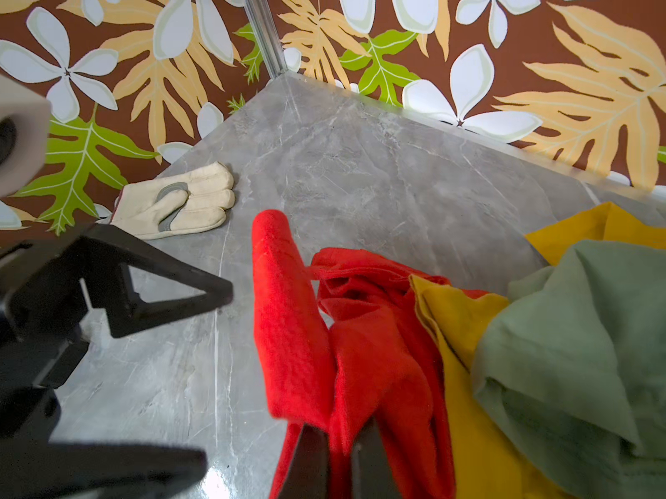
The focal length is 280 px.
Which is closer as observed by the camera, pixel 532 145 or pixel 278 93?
pixel 532 145

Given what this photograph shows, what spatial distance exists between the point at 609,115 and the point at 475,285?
24.7cm

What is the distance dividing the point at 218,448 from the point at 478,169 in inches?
18.16

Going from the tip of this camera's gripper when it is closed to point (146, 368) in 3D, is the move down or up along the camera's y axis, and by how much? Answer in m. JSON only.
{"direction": "down", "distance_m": 0.094}

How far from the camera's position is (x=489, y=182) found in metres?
0.387

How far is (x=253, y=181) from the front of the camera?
0.496 meters

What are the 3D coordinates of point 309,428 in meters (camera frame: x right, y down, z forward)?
(-0.006, 0.044, 0.075)

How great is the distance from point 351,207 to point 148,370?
34.0cm

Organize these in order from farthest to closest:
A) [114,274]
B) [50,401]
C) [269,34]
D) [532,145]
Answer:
[269,34], [532,145], [114,274], [50,401]

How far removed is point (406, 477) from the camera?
0.093 m

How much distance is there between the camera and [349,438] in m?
0.069

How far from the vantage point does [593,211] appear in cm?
32.6

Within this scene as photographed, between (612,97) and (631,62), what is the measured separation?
3.6cm

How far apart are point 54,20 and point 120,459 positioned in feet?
2.046

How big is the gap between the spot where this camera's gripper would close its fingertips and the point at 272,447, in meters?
0.248

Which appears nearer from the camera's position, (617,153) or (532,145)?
(617,153)

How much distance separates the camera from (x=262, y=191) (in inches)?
18.82

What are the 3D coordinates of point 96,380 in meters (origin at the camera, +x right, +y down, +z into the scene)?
(-0.312, 0.162, 0.370)

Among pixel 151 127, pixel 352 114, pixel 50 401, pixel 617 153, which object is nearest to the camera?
pixel 50 401

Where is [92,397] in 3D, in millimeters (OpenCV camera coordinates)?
(-309, 178, 360)

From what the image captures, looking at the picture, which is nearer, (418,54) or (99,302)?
(99,302)

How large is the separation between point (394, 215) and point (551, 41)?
254mm

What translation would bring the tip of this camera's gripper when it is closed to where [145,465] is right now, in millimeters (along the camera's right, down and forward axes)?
(-56, 11, -10)

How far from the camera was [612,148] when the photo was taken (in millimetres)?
349

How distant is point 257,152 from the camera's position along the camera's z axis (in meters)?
0.535

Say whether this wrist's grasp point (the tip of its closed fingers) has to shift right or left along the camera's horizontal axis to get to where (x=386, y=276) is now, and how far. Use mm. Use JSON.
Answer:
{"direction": "right", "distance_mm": 39}

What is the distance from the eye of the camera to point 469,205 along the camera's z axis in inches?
14.81
